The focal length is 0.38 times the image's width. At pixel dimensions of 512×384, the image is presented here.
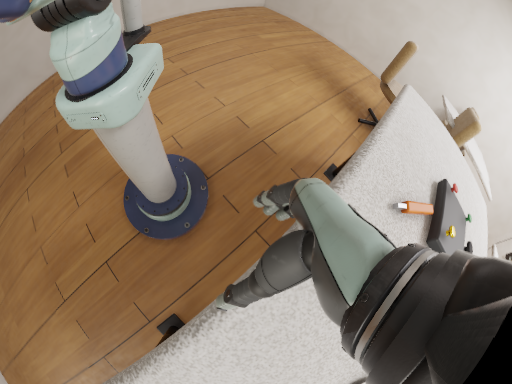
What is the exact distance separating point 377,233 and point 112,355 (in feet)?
4.272

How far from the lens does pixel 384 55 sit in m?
1.925

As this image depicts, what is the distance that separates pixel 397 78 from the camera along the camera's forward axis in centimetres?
201.7

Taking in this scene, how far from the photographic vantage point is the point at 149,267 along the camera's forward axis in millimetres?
819

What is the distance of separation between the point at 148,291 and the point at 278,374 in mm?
881

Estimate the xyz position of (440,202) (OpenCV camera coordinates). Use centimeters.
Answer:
(42.6, 2.4, 30.0)

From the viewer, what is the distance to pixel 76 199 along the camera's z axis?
81.9 cm

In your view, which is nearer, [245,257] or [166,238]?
[166,238]

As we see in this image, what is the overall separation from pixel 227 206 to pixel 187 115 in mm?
697

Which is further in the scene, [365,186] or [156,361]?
[365,186]

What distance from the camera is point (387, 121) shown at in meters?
0.387

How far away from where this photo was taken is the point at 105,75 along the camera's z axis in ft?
0.724

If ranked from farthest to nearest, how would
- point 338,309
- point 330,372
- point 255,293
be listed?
point 330,372 → point 255,293 → point 338,309

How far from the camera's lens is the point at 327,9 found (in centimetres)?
196.3

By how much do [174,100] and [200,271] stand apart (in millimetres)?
1165

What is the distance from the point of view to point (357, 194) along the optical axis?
0.271 metres

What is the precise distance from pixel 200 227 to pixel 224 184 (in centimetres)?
27.5

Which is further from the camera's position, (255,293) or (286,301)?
(286,301)

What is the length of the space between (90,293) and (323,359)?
115.4cm

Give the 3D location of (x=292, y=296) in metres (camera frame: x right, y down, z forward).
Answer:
(0.042, 0.121, 0.198)

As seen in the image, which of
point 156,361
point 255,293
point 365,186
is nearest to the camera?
point 255,293

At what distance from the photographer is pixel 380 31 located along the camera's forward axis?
169.1 cm

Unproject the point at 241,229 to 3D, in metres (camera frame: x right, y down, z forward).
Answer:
(-0.076, 0.197, 0.998)
